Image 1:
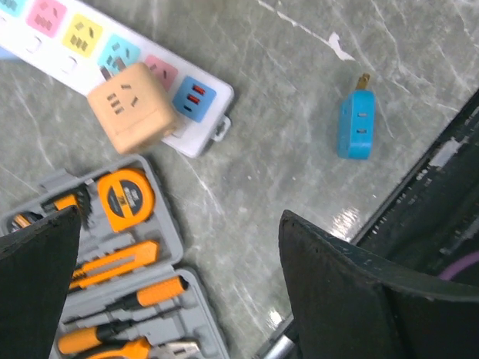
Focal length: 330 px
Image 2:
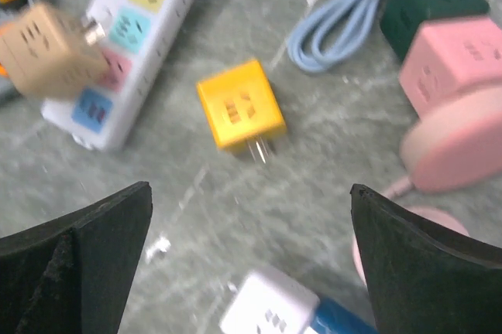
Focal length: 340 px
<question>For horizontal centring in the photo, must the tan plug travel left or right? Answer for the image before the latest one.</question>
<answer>right</answer>
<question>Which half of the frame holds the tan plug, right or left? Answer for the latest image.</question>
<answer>left</answer>
